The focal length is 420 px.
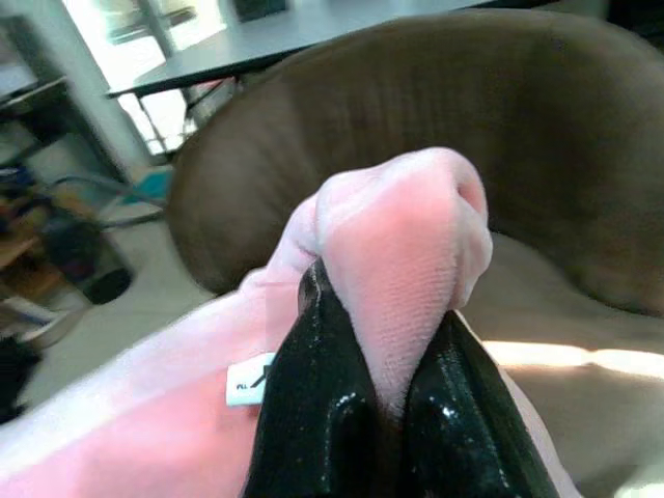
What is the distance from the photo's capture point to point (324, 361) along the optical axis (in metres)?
0.059

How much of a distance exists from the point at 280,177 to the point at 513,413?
2.616ft

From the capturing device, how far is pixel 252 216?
2.661 ft

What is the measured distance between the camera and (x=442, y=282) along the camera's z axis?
0.206 ft

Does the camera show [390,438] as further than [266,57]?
No

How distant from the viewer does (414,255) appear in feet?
0.205

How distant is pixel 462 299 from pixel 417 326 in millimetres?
11

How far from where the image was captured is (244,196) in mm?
804

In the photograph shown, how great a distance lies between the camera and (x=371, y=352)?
0.062 meters

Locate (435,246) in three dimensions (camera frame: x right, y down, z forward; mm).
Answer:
(16, 0, 63)

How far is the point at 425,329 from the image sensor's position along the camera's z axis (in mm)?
62

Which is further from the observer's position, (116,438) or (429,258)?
(116,438)

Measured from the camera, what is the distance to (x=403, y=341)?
61 mm

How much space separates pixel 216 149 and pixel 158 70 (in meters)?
0.584

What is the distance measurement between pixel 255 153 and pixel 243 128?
0.053m

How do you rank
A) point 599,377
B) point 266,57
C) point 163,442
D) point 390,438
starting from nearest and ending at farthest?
point 390,438 < point 163,442 < point 599,377 < point 266,57

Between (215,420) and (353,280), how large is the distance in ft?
0.205

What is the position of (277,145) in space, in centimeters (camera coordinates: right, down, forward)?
(-10.3, -19.3, 82.3)

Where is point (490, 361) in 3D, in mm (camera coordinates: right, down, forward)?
(24, 17, 62)

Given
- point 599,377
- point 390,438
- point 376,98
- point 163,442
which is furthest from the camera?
point 376,98

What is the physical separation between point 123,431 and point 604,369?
22.33 inches

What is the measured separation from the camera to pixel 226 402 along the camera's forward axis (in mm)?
106

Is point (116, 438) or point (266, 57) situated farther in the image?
point (266, 57)
